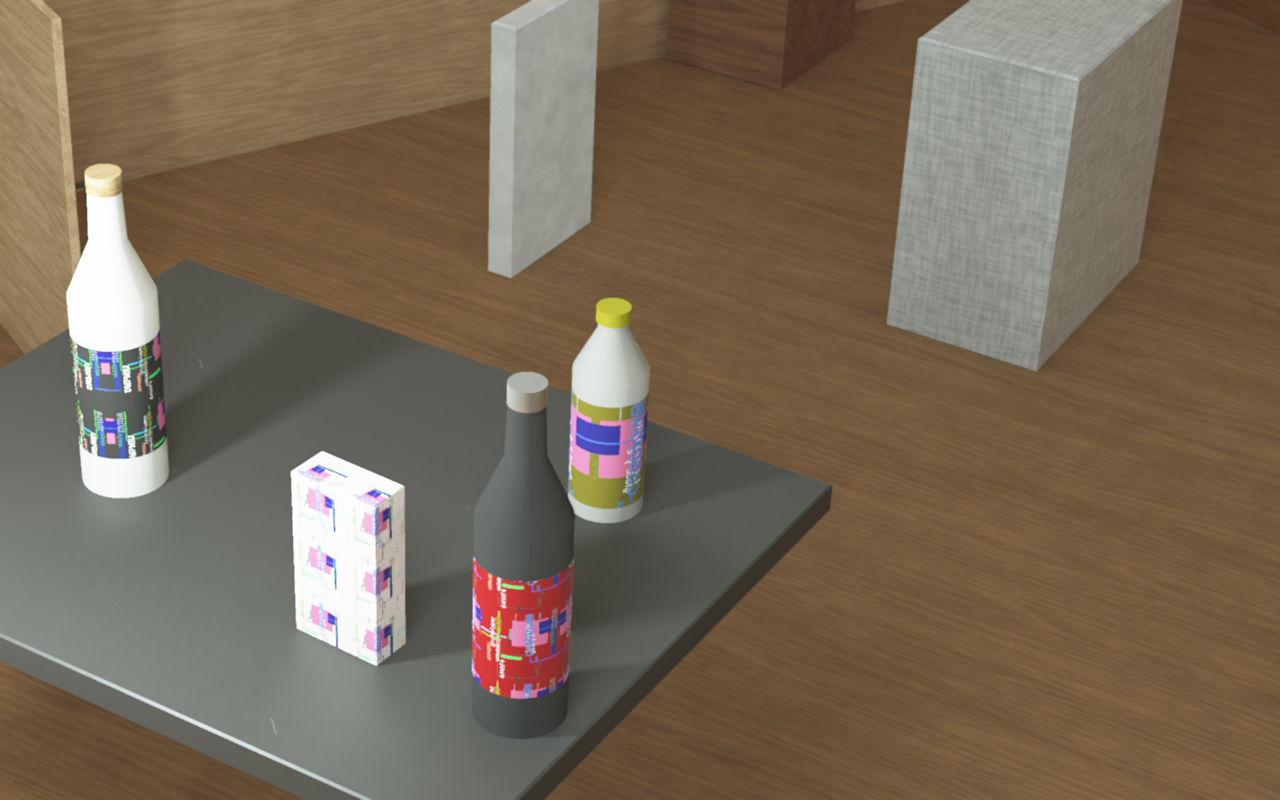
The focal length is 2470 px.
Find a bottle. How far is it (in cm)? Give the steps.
Pixel: (522, 578)
Edges: (473, 554), (573, 556)
Size in pixels = sqrt((573 - 473)^2 + (556 - 554)^2) = 100 px
True size ≈ 7.5 cm
Distance from the camera = focal length * true size / size in pixels = 2470 * 7.5 / 100 = 185.2 cm
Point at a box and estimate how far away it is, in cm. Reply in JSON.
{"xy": [349, 557], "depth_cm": 195.8}
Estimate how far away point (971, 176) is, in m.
3.867
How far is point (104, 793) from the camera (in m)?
2.996
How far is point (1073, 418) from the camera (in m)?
3.848
